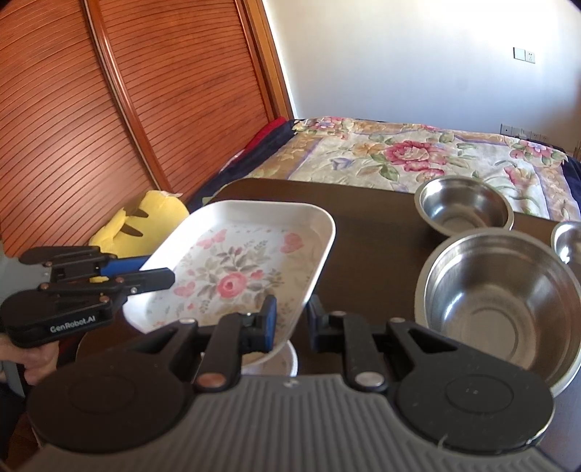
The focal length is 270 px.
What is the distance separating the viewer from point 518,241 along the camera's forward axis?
0.187 meters

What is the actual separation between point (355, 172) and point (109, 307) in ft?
3.028

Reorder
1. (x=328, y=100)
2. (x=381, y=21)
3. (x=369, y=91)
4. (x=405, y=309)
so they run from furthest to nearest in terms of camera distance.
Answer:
(x=328, y=100), (x=369, y=91), (x=381, y=21), (x=405, y=309)

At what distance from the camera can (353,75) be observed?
1751 mm

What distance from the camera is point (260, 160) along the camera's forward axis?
3.552ft

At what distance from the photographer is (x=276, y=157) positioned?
1.075m

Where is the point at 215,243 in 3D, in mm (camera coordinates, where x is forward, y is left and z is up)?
(208, 61, -4)

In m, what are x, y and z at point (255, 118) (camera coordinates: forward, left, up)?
(1.185, 0.174, 0.569)

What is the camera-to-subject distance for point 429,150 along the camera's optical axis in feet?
3.185

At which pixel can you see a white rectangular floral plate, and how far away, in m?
(240, 269), 0.183 m

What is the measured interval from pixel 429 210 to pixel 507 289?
0.143 metres

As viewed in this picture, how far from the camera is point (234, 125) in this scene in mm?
1080

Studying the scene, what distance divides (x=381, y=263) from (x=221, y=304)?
19.3 centimetres

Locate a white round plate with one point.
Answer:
[280,363]

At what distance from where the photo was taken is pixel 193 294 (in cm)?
17.4

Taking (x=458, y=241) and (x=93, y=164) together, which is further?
(x=93, y=164)

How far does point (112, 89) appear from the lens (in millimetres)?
604

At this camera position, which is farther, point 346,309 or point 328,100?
point 328,100

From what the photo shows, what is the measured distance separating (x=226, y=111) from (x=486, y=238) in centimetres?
108.0
